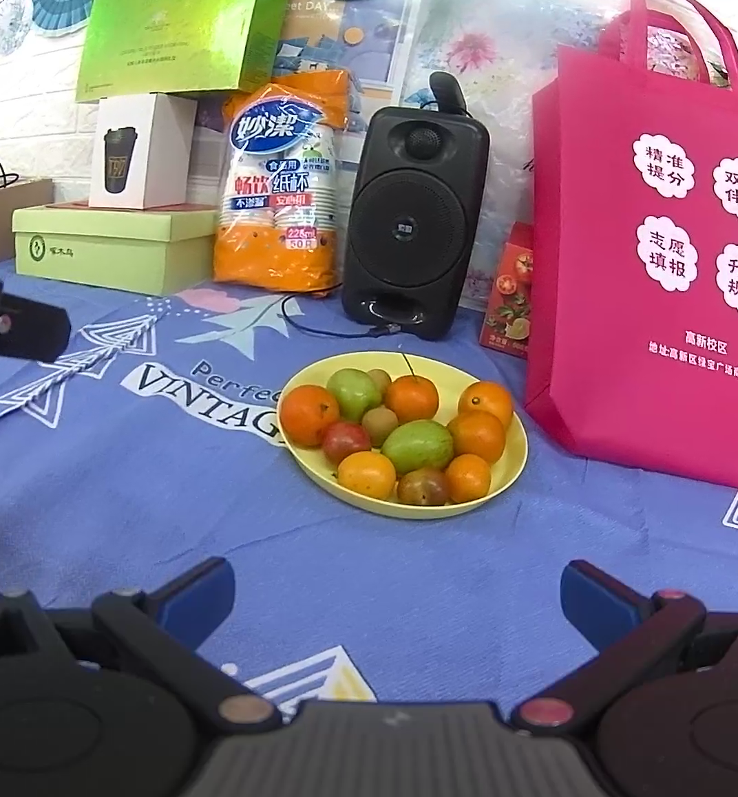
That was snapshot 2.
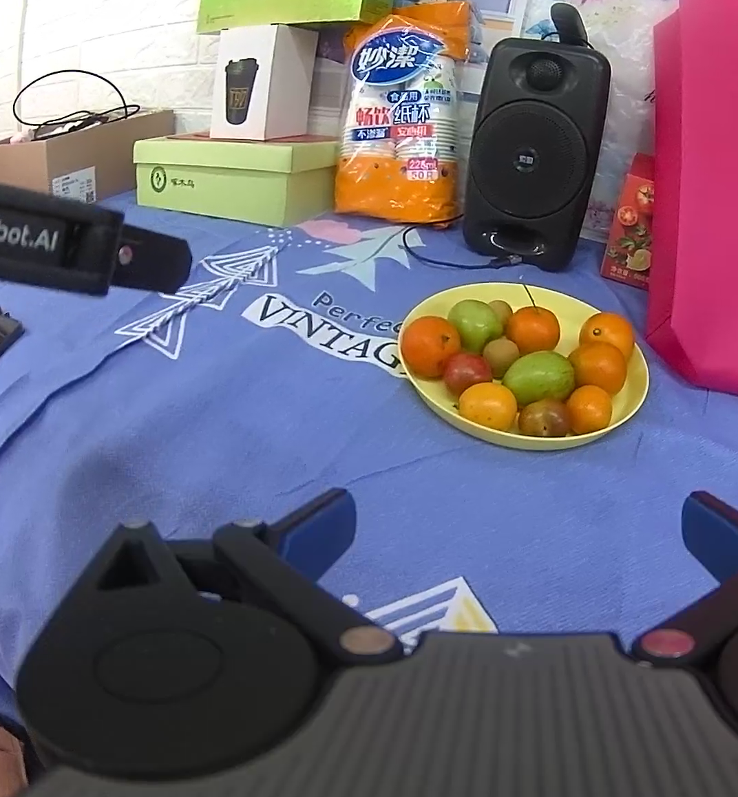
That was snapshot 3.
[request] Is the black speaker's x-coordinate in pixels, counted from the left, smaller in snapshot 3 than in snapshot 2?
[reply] No.
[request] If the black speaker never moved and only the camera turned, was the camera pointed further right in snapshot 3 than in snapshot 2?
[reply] No.
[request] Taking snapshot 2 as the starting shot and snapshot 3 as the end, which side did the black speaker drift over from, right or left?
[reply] Left.
